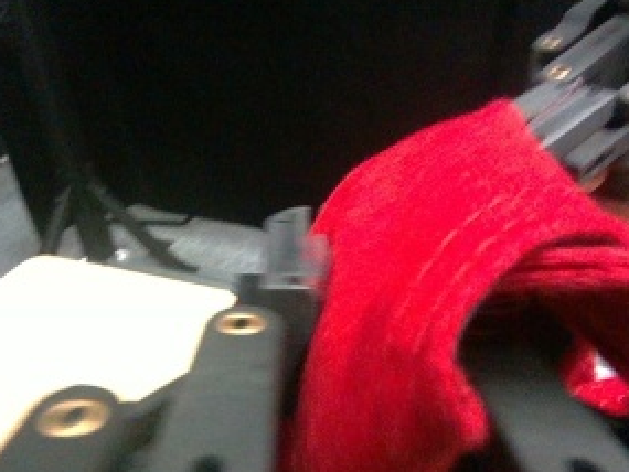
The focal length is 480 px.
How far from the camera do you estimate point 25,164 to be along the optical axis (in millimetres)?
1386

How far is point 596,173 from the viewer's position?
0.444 ft

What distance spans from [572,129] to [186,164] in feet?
4.80

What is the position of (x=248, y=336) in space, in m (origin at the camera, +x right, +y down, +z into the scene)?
(-0.010, 0.015, 0.071)

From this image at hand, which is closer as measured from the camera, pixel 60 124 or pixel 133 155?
pixel 60 124

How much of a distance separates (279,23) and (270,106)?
0.21 meters

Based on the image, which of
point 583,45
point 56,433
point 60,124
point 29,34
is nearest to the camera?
point 56,433

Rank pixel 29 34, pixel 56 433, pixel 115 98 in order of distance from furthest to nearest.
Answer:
pixel 115 98
pixel 29 34
pixel 56 433

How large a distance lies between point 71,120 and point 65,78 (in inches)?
4.63

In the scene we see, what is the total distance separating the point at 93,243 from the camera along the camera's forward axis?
5.152ft

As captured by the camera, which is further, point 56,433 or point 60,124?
point 60,124

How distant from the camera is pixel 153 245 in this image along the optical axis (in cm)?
155.7

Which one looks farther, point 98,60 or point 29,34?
point 98,60

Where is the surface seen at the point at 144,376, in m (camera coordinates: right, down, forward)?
(-0.162, 0.134, 0.447)

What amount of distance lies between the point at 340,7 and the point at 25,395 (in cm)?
99.7

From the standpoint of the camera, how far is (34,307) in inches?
20.87

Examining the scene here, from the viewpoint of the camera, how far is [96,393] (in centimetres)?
6.0

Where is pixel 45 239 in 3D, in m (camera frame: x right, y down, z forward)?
(-0.843, 0.010, 1.444)

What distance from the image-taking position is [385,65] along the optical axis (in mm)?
1124

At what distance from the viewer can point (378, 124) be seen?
1205mm

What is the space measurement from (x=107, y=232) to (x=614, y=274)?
168.9 cm

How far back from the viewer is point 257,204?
1.48 meters

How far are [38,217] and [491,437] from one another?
169.0cm
